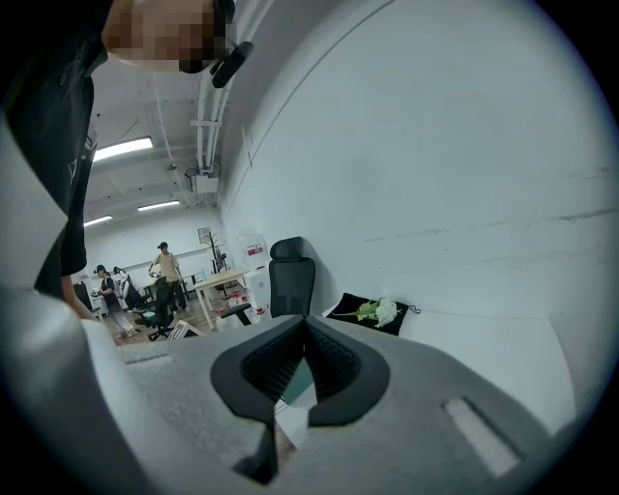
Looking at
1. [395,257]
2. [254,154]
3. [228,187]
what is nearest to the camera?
[395,257]

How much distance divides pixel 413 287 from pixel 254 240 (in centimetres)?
154.2

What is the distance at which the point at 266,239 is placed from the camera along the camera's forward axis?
1.595 m

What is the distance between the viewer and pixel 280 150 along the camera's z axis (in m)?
1.028

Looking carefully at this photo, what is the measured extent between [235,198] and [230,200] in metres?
0.506

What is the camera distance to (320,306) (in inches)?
40.70

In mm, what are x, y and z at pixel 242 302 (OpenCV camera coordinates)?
(-876, 772, 1836)

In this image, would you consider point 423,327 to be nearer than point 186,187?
Yes

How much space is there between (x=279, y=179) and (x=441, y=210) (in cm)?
108.6

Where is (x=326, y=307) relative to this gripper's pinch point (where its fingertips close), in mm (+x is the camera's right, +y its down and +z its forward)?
(145, 385, 872)

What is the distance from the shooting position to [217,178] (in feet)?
9.238

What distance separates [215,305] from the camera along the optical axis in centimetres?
313.4

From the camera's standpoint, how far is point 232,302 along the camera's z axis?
190.1 centimetres

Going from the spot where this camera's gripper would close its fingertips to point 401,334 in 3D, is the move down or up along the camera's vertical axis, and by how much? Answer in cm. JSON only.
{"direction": "down", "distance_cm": 24.9}

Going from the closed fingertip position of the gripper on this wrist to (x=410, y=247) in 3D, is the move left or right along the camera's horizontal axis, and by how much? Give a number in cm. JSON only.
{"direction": "right", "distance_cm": 39.7}

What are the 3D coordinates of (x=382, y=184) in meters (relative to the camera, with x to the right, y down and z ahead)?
(0.300, -0.243, 0.521)

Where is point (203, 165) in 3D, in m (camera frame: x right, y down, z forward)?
(-1.906, -1.475, 2.196)

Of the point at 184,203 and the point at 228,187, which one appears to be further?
the point at 184,203

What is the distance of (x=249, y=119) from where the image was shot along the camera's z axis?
55.55 inches

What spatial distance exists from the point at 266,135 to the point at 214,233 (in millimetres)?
4530

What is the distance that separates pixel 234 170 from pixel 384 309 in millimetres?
2789

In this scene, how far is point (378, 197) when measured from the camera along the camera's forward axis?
0.548 metres

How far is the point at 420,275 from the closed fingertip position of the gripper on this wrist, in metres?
0.570

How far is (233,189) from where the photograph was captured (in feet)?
8.185

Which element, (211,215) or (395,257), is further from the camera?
(211,215)

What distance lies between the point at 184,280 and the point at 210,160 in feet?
13.209

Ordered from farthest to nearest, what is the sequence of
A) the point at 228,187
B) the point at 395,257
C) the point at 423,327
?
1. the point at 228,187
2. the point at 395,257
3. the point at 423,327
